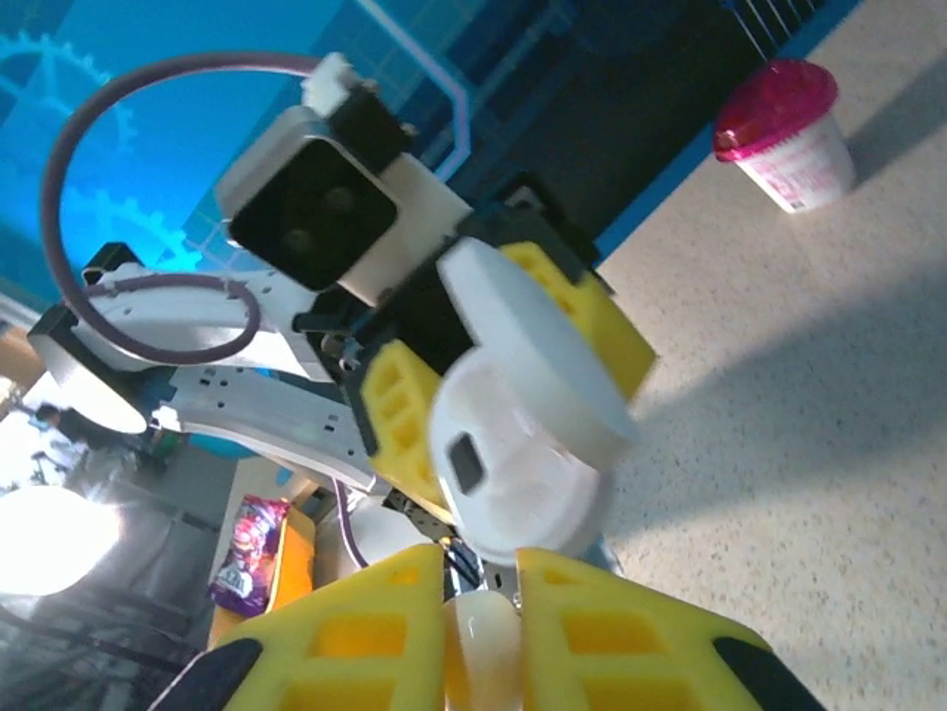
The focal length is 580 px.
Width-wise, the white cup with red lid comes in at 12.4 centimetres.
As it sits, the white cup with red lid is 11.2 centimetres tall.
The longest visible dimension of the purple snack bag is 16.1 centimetres.
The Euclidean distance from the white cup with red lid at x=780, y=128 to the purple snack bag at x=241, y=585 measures 84.4 centimetres.
